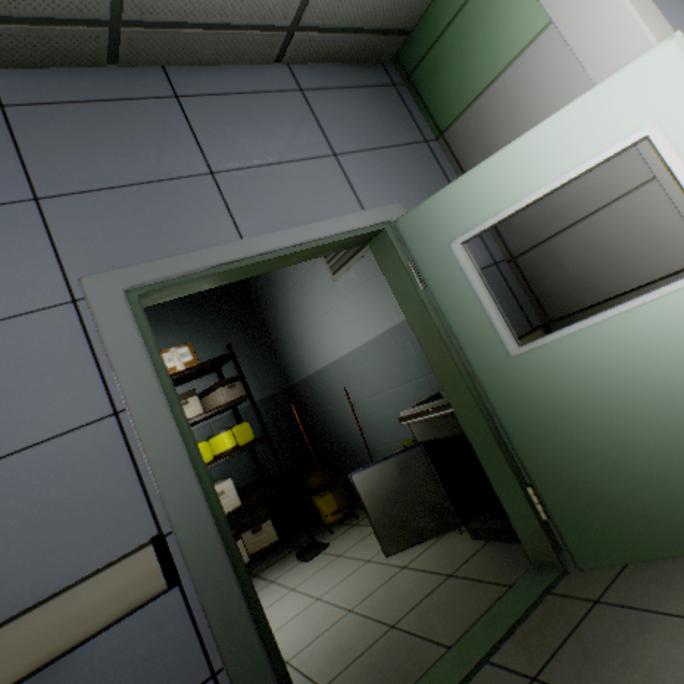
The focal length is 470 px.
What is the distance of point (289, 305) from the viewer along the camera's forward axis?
560 centimetres

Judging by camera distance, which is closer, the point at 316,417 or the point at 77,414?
the point at 77,414

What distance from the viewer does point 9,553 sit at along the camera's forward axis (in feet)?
5.05

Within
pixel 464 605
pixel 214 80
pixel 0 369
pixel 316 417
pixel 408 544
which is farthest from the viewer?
pixel 316 417

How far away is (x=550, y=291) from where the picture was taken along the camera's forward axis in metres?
3.03

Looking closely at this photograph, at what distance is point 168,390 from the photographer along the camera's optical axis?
1919 millimetres

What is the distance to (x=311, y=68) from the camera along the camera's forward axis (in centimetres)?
290

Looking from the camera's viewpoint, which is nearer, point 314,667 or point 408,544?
point 314,667

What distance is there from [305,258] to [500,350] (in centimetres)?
115

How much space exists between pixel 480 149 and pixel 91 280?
8.12ft

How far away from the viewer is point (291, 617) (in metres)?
3.61

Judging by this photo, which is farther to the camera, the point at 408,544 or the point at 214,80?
the point at 408,544

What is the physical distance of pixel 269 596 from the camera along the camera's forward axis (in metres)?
4.21

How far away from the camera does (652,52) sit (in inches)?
77.7

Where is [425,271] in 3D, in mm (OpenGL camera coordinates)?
(462, 407, -2640)

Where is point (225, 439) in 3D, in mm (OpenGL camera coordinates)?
(-1248, -1005, -5045)

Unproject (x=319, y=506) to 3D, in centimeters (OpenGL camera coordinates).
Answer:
(-25, -171, -516)

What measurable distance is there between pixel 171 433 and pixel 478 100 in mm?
2662

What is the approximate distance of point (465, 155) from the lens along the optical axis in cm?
313

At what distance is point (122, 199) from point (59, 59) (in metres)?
0.76

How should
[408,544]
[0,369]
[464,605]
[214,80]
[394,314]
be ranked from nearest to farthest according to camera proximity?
1. [0,369]
2. [214,80]
3. [464,605]
4. [408,544]
5. [394,314]

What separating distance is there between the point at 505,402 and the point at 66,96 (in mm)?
2658

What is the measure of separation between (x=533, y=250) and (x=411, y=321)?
0.92 metres
